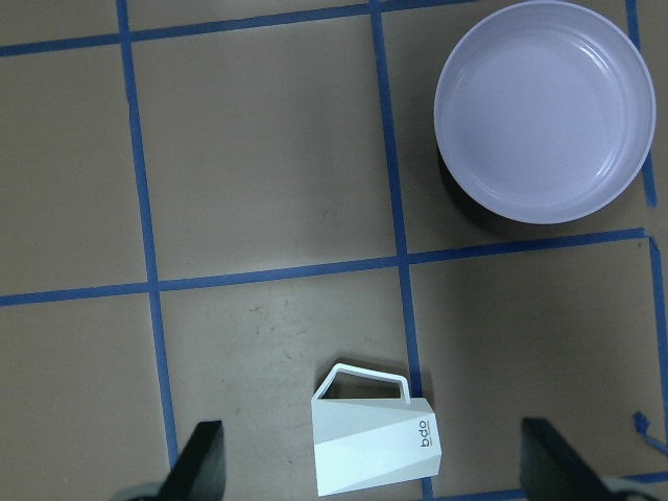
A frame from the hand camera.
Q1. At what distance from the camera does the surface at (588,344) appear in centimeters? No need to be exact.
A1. 46 centimeters

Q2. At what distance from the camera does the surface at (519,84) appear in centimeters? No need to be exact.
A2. 45 centimeters

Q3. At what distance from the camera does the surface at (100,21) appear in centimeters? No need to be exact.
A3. 46 centimeters

